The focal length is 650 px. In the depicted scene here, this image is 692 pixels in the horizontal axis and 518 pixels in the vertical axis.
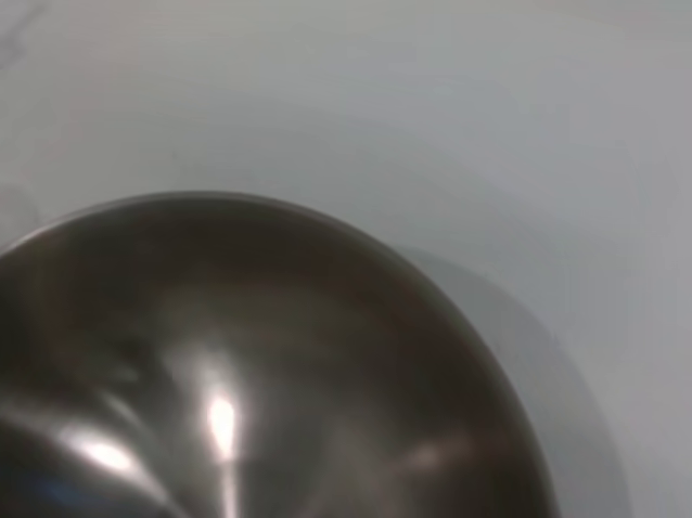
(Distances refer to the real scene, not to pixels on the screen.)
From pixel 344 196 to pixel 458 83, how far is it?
0.079 meters

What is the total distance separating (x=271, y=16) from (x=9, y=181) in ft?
0.525

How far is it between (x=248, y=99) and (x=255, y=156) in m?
0.035

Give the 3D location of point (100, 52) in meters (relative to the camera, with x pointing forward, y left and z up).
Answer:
(0.366, 0.135, 0.114)

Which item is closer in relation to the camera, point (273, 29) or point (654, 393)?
point (654, 393)

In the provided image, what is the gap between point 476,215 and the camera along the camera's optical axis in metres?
0.284

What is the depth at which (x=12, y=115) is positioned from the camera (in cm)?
35.8

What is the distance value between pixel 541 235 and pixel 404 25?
13.6 centimetres

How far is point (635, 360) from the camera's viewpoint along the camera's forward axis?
24.7 centimetres

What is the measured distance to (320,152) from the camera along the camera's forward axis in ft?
1.024

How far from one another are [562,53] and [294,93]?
13.0 centimetres

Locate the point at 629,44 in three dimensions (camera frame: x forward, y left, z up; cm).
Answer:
(30.6, -13.1, 9.9)

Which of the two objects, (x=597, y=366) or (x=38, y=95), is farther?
(x=38, y=95)

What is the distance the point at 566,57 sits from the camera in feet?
1.015

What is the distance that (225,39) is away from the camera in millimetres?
353

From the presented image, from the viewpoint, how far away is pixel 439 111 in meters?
0.310

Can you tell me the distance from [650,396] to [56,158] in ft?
0.965

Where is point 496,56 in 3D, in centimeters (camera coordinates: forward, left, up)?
(31.7, -7.2, 9.7)

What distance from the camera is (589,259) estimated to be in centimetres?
26.6

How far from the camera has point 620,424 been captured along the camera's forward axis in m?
0.238

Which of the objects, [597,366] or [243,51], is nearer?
[597,366]
